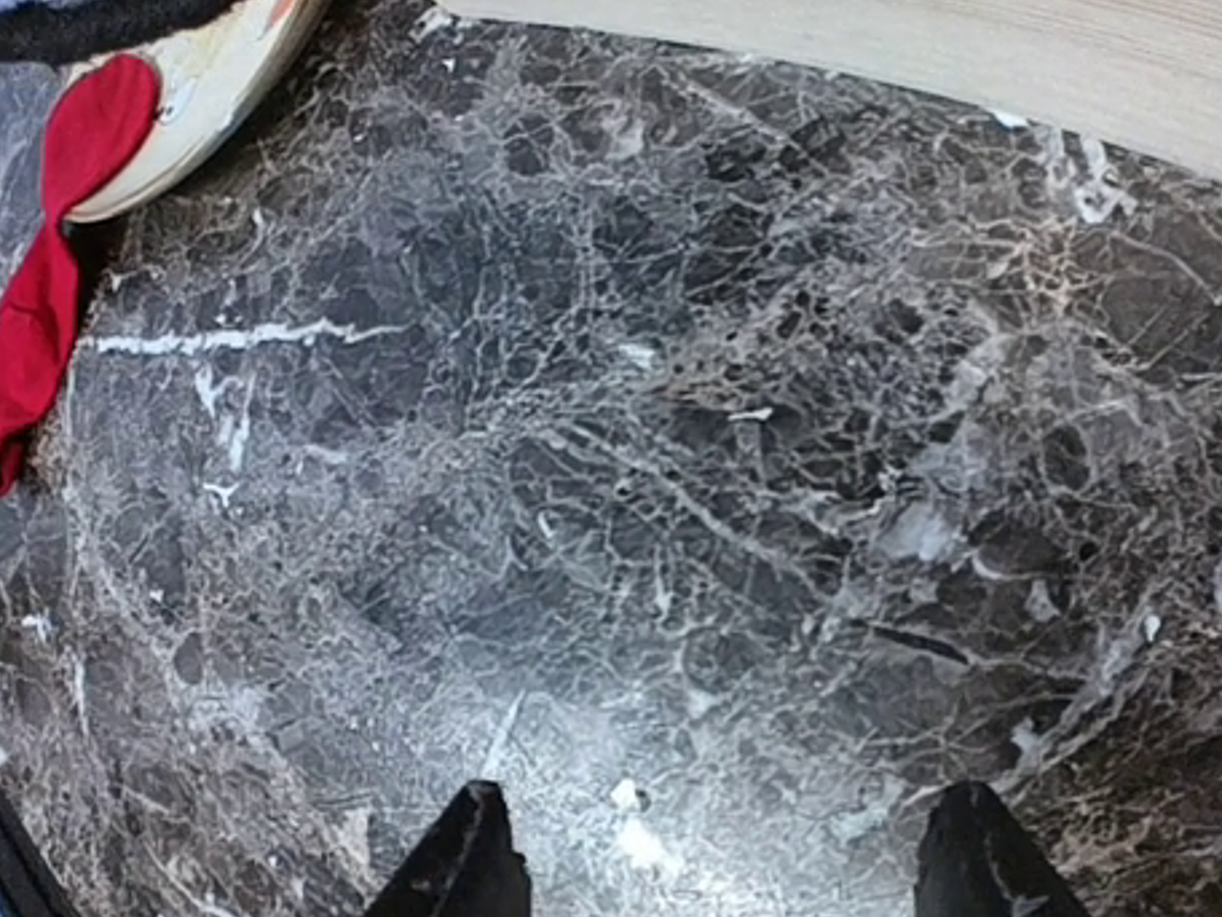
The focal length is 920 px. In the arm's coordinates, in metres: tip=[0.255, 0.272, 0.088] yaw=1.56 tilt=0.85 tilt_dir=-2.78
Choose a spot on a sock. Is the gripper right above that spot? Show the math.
Sock: pixel (95, 132)
Going straight down, the gripper lands at: (906, 758)
Gap right in the picture ≈ -0.293 m
Gap up in the picture ≈ 0.211 m
Picture right, in the arm's axes = (cos(yaw), sin(yaw)) = (cos(1.56), sin(1.56)) = (0.011, 1.000)
Picture up, in the arm's axes = (-sin(yaw), cos(yaw)) = (-1.000, 0.011)
Move = gap right × picture right + gap up × picture up = -0.293 × (0.011, 1.000) + 0.211 × (-1.000, 0.011) = (-0.214, -0.291) m
New position = tip + move = (0.255, 0.272) + (-0.214, -0.291) = (0.041, -0.019) m
Length of the move = √((-0.214)² + (-0.291)²) = 0.361 m
Lined up (within 0.02 m)? 0.361 ≥ 0.02, so no
